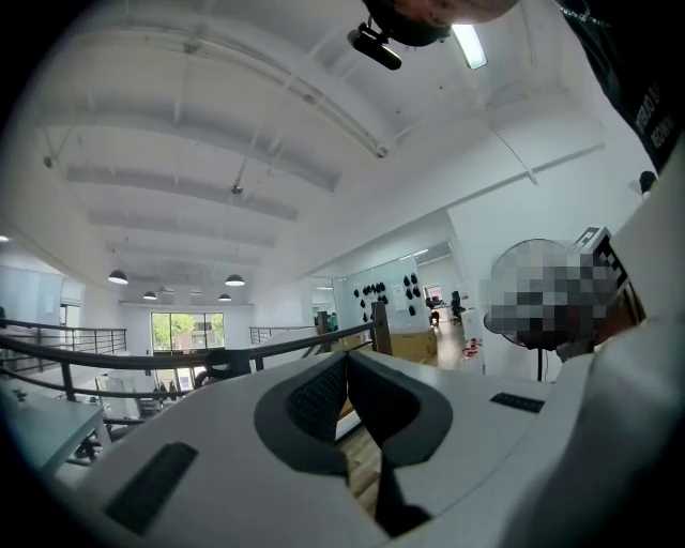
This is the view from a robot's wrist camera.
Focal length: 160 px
[request] Find the distance between pixel column 228, row 366 and pixel column 208, row 311.
a) 20 ft b) 33 ft c) 57 ft
[reply] a)
[request] For this image, determine the depth of pixel column 355, row 313.
a) 23 ft b) 16 ft c) 8 ft d) 11 ft
[reply] b)
[request] Find the distance between pixel column 422, row 245 and pixel column 476, row 203.
a) 28 ft b) 4 ft c) 15 ft d) 8 ft
[reply] d)
